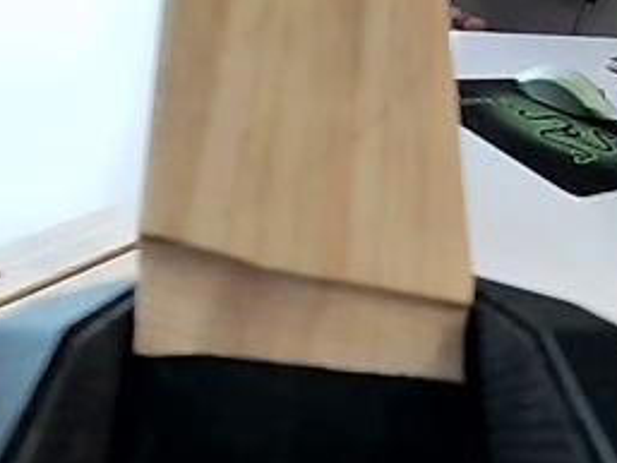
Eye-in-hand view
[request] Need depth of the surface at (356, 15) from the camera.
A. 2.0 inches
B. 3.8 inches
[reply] B.
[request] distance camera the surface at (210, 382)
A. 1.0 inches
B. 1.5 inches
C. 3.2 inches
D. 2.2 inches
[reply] C.
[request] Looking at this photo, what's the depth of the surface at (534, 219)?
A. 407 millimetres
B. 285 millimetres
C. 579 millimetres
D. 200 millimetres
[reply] C.
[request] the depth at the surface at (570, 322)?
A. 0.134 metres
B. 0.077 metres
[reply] B.
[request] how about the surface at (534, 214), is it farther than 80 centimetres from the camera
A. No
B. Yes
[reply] A.
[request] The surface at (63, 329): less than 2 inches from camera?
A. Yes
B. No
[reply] B.
